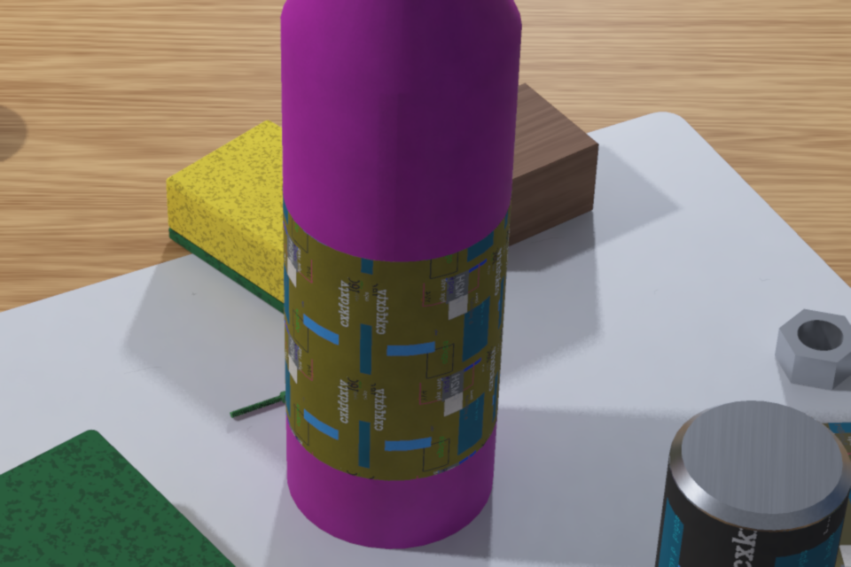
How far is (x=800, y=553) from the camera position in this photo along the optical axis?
0.878 metres

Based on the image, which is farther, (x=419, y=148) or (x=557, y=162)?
(x=557, y=162)

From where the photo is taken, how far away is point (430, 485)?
0.996m

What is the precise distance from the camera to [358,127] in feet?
2.878

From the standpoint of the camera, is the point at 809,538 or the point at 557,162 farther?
the point at 557,162

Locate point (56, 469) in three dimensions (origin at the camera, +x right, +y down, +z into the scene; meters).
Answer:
(-0.148, 0.075, 0.989)

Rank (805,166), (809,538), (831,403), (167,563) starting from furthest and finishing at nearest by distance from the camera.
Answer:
(805,166) → (831,403) → (167,563) → (809,538)

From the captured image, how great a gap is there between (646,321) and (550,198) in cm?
7.9

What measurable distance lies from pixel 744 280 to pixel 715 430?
26.2 centimetres

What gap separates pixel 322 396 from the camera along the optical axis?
0.973 m

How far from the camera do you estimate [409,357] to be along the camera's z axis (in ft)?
3.106

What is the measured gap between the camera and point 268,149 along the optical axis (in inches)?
45.62

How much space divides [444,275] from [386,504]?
0.121 m

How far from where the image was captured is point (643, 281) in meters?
1.149

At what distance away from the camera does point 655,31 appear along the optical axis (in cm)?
130.5

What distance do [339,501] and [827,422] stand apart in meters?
0.226

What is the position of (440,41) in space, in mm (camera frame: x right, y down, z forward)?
(5, -85, 863)
